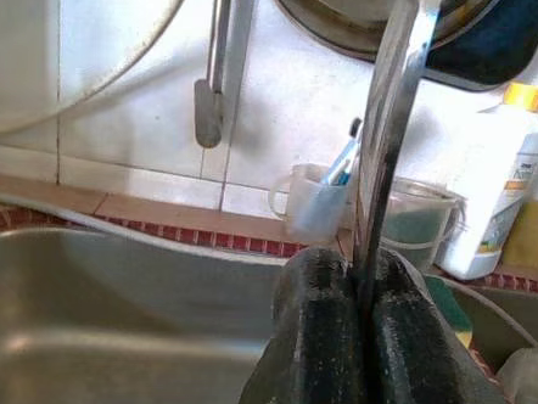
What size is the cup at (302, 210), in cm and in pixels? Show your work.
Physical span ≈ 9.2 cm
Edges: (293, 240), (318, 166)
Span in pixels = √((318 - 293)² + (240 - 166)²) = 78 px
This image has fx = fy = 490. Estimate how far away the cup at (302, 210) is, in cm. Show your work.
Depth = focal length · physical span / span in pixels = 490 · 9.2 / 78 = 57.8 cm
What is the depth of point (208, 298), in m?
0.570
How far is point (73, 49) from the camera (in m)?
0.512
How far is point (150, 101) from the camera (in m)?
0.547
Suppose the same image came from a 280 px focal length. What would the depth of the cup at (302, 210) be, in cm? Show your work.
Depth = focal length · physical span / span in pixels = 280 · 9.2 / 78 = 33.0 cm
